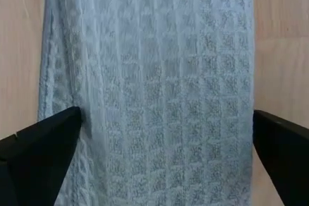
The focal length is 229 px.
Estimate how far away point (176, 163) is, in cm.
9.7
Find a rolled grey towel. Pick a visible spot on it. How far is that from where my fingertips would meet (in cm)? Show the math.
Where the fingertips would meet: at (166, 121), depth ≈ 11.0 cm
Rolled grey towel: at (150, 72), depth ≈ 9.3 cm
Ahead = object depth − fingertip depth = 9.3 − 11.0 = -1.7 cm
Right of the fingertips ≈ -0.8 cm
Down from the fingertips ≈ -2.3 cm
Total distance = √(ahead² + right² + down²) = √((-1.7)² + (-0.8)² + (-2.3)²) = 3.0 cm
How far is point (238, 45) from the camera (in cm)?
9.6
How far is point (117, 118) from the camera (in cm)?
9.3
